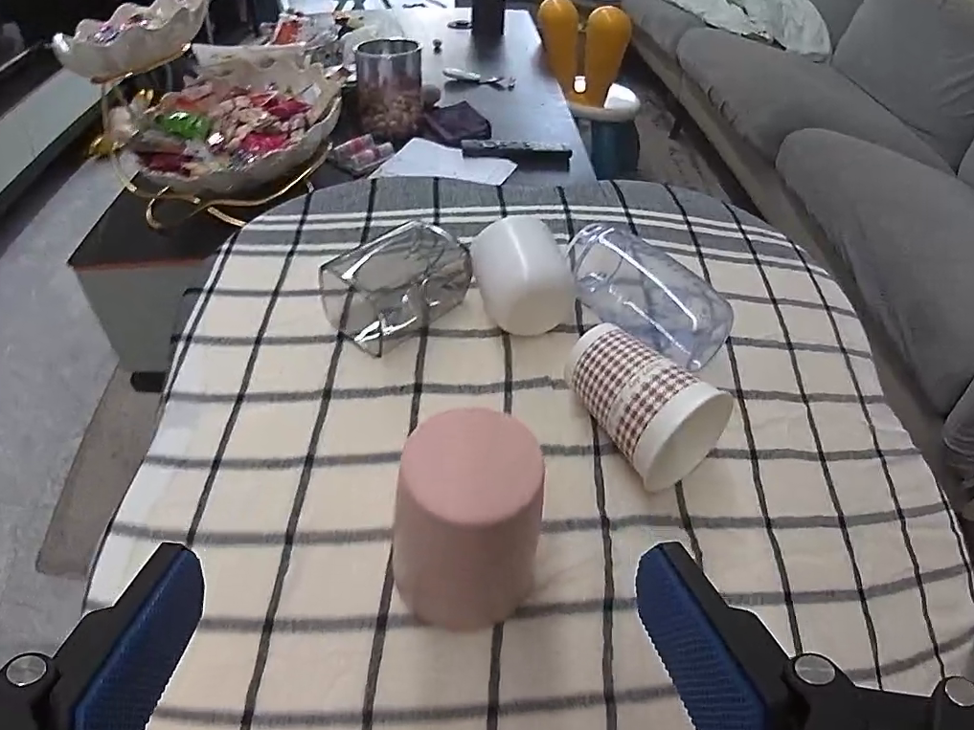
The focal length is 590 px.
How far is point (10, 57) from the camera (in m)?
1.564
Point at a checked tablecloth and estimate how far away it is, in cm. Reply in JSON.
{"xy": [331, 697], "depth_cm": 26.5}
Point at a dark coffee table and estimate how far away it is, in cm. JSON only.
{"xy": [531, 113], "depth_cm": 90.0}
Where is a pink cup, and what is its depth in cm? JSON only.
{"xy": [470, 516], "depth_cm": 21.8}
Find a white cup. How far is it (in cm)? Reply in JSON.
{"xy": [523, 286], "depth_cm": 38.8}
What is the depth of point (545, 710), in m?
0.258
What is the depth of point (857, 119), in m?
1.012
